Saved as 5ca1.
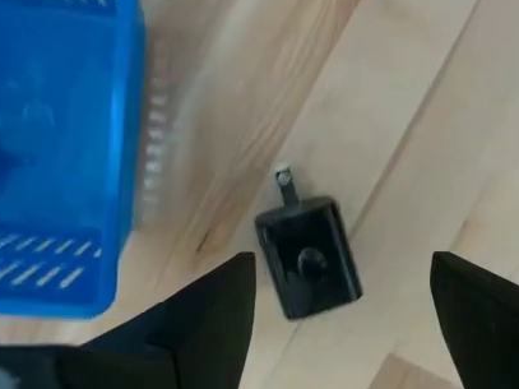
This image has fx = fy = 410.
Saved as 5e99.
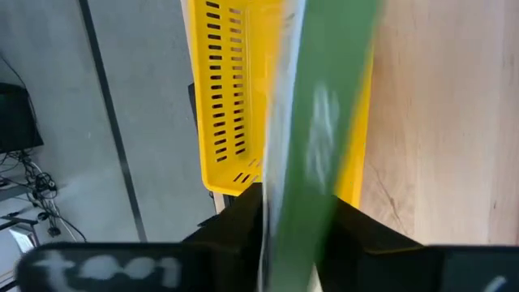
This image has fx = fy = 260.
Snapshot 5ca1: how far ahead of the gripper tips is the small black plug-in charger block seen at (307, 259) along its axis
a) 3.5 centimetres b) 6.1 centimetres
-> a
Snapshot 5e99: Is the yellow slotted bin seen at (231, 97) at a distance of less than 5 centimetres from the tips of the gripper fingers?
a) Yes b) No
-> b
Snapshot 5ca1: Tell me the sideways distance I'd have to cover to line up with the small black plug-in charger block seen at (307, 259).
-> Left: 1.1 centimetres
